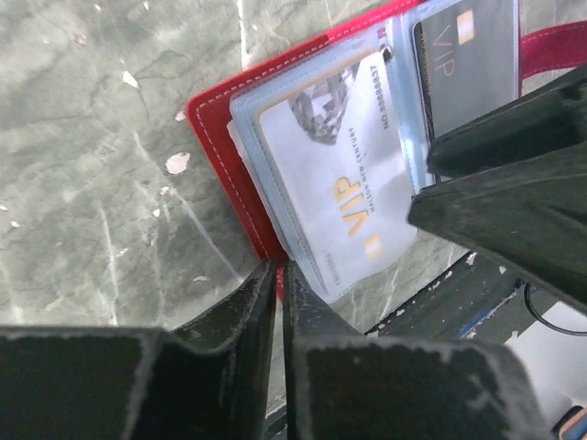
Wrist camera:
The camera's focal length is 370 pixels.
quick q: the spot at pixel 283,32 farther from cam than the spot at pixel 528,212? True or false? True.
ok so the spot at pixel 379,166 and the spot at pixel 511,262, which one is further away from the camera in this shot The spot at pixel 379,166.
What's the camera's distance to the spot at pixel 481,225? 0.113 metres.
Depth of the spot at pixel 244,65 from the viewer? 0.124 metres.
Estimate the distance between the camera and the spot at pixel 525,260. 0.114 metres.
